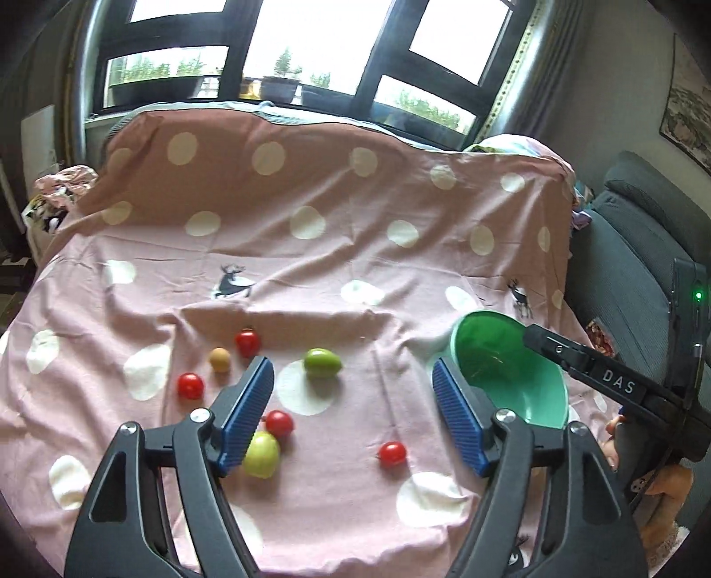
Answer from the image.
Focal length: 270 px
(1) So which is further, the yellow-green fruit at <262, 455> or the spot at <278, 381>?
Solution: I'd go with the spot at <278, 381>.
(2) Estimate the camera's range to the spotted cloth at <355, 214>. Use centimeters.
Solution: Close to 51.4 centimeters.
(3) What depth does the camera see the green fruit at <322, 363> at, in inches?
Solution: The depth is 11.4 inches.
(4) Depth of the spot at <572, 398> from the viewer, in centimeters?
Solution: It's roughly 39.3 centimeters from the lens.
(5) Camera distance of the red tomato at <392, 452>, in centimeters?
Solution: Somewhere near 23.4 centimeters.
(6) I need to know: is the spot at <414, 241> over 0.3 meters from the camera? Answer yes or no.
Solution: yes
